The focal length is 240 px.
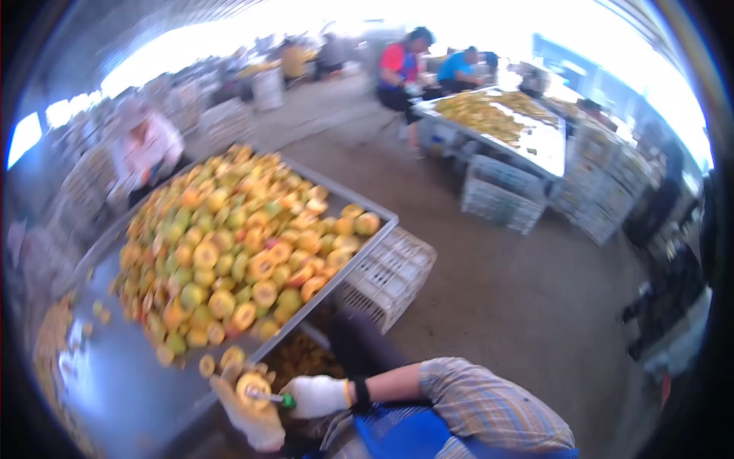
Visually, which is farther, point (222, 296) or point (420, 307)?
point (420, 307)

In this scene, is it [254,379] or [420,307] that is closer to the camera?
[254,379]

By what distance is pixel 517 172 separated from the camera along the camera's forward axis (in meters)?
1.331

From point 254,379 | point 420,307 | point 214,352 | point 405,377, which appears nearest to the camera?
point 254,379

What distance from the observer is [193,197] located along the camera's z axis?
61.0 centimetres

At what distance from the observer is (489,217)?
1.301 meters

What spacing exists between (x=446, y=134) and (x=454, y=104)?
37.2 cm

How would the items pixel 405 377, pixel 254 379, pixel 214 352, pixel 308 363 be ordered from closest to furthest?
pixel 254 379 < pixel 405 377 < pixel 214 352 < pixel 308 363

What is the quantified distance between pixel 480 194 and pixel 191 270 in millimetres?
1387

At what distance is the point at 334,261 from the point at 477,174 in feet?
3.980

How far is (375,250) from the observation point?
2.502 ft

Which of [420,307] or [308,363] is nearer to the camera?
[308,363]

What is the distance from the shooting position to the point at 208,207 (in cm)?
60.7

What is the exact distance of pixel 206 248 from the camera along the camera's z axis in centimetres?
51.3

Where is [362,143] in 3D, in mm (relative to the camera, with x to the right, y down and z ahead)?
(26, -816, 2182)

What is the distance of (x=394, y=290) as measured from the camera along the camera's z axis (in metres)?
0.672

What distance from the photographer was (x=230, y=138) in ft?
4.472

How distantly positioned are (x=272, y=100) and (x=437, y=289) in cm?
290.9

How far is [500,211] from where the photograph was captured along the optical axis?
1.225 m

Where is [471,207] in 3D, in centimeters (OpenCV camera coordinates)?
(69.2, -12.6, 134.3)

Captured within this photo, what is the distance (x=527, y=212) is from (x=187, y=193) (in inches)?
65.28

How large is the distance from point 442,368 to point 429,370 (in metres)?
0.024

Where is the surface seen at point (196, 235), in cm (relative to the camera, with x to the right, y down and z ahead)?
(-45.6, 2.2, 54.0)
